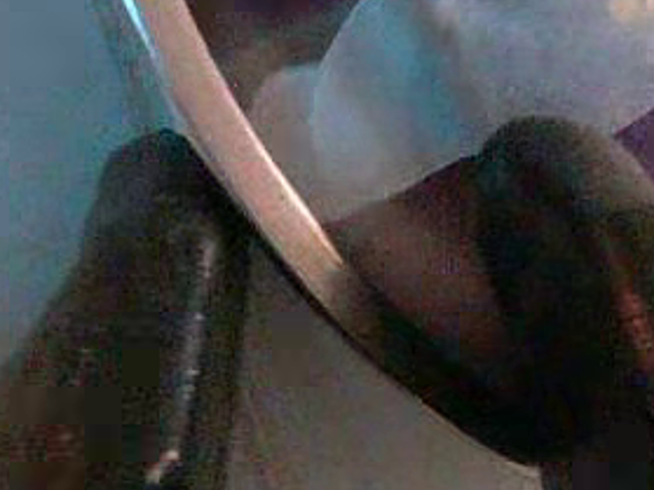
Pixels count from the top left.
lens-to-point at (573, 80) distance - 11.0 centimetres.
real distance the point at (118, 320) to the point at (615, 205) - 3.9 centimetres.
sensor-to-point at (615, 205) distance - 7.6 centimetres.
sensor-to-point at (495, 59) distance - 11.0 centimetres.
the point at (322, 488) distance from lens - 10.0 centimetres.
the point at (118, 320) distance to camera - 6.6 centimetres.
